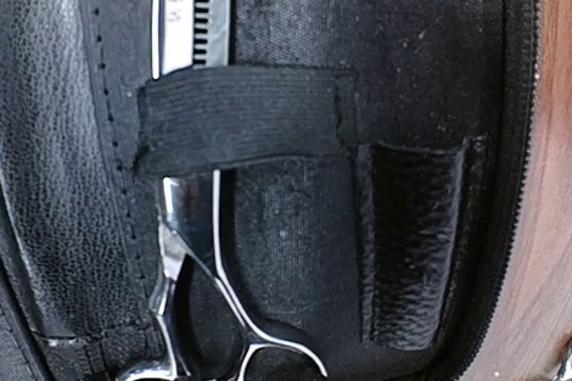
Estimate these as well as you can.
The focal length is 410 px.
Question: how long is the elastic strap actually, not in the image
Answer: around 42 mm

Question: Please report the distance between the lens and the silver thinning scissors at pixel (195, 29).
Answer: around 73 mm

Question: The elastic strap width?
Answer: around 19 mm

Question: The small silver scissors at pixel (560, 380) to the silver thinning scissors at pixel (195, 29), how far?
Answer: around 214 mm

